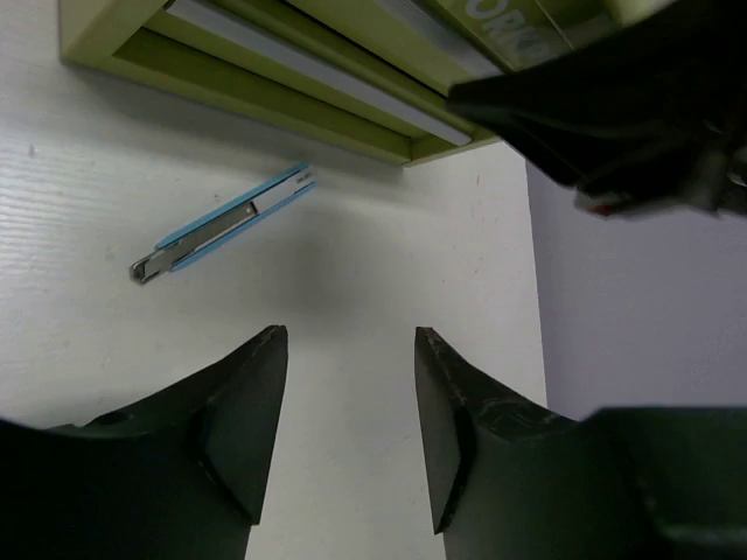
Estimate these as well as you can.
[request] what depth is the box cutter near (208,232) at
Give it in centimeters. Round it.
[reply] Somewhere near 26 cm.
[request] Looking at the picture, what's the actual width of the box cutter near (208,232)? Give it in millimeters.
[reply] Close to 18 mm.
